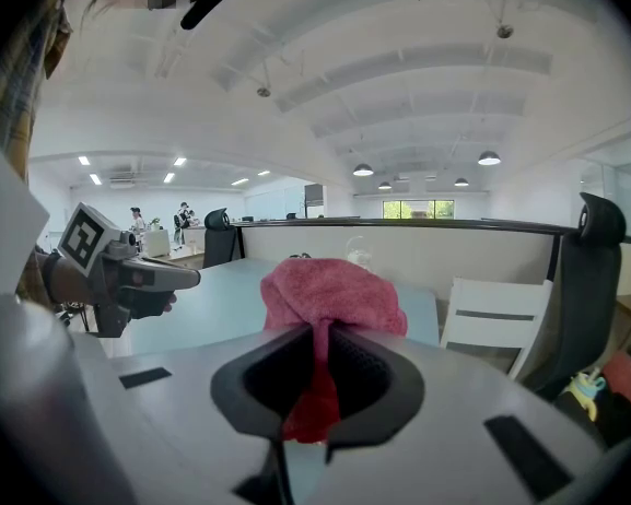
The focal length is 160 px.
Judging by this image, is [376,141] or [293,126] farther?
[376,141]

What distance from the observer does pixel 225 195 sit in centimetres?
539.2

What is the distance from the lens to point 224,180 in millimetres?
5201

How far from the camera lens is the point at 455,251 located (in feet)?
1.687

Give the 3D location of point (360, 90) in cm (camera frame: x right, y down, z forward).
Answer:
(89.9, -338.0, 247.1)

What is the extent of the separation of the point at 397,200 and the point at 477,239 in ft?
18.449

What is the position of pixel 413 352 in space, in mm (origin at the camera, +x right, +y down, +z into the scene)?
(44, 46, 62)

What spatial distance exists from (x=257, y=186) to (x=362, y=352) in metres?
6.586

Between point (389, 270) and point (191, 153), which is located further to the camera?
point (191, 153)

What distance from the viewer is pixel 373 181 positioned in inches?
225.10

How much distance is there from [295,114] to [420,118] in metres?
3.079

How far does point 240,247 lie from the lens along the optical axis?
1254 mm

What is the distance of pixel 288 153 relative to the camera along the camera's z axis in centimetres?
380.5

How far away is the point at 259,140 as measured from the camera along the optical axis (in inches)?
123.04

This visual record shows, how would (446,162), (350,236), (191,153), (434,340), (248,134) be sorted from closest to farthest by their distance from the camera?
(434,340)
(350,236)
(191,153)
(248,134)
(446,162)

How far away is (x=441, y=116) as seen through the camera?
248.2 cm

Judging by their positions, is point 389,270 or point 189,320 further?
point 389,270

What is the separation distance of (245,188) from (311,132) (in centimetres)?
314.9

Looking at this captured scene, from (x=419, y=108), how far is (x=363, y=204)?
3.631 m

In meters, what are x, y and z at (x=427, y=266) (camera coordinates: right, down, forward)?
(0.446, 0.060, 0.584)

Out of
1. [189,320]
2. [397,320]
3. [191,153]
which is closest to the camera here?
[397,320]

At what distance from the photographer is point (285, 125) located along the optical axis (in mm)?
3385

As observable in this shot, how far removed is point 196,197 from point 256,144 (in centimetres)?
316.6
